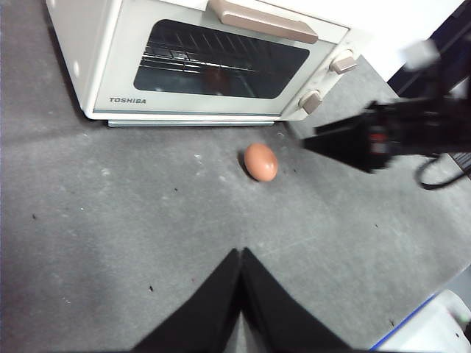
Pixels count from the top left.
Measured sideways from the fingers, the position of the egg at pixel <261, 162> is 0.03 m right.
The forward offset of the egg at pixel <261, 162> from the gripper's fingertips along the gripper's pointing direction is 0.33 m.
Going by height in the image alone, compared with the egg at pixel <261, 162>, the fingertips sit lower.
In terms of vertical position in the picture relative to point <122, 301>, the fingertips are further up.
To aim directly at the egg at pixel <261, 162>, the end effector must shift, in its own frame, down.
